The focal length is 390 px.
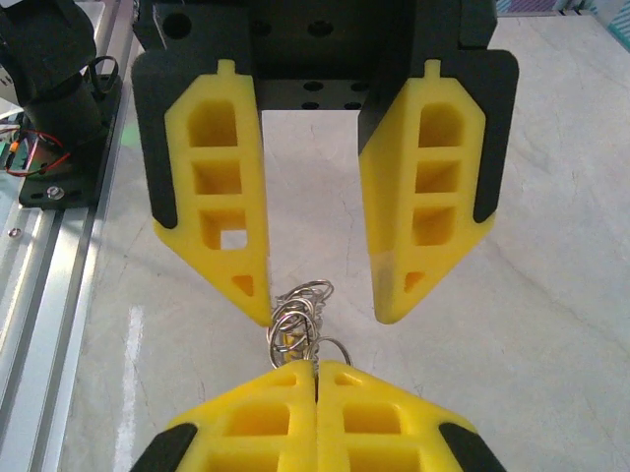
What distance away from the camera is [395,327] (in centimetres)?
31.8

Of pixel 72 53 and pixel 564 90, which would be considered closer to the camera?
pixel 72 53

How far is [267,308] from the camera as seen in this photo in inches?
3.85

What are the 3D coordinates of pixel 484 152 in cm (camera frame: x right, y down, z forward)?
(4.2, -2.0, 9.2)

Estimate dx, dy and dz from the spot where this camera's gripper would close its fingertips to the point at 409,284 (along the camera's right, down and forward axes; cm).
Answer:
(2.4, -2.3, 0.8)

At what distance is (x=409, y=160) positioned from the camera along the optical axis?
0.09 metres

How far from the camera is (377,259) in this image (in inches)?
4.50

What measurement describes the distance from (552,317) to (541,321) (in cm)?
1.1

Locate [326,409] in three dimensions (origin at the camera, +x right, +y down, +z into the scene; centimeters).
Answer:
(0.3, 3.0, 6.8)

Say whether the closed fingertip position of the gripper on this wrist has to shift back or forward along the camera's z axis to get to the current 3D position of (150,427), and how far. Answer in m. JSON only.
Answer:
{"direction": "forward", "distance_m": 0.176}

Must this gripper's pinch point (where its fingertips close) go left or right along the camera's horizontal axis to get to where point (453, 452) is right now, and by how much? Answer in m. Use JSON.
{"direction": "right", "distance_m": 0.019}

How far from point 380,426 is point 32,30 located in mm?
379

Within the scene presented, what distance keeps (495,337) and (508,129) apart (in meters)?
0.27

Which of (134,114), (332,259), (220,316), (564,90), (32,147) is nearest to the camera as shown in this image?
(220,316)

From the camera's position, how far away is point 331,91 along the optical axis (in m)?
0.13

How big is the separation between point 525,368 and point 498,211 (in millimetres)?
157

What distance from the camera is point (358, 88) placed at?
0.13 metres

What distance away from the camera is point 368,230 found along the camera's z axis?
0.13 m

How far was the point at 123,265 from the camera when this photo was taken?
33.6 cm

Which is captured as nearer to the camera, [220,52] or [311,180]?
[220,52]

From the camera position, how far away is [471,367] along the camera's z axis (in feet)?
0.99

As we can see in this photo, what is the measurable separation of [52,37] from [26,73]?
36mm

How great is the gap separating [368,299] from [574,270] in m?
0.20

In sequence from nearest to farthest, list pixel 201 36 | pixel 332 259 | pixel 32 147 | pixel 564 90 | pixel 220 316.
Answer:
pixel 201 36, pixel 220 316, pixel 332 259, pixel 32 147, pixel 564 90

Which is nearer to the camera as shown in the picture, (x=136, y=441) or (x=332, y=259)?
(x=136, y=441)

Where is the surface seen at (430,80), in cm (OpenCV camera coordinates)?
(2.7, -3.6, 8.7)

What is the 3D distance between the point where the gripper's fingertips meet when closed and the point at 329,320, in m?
0.23
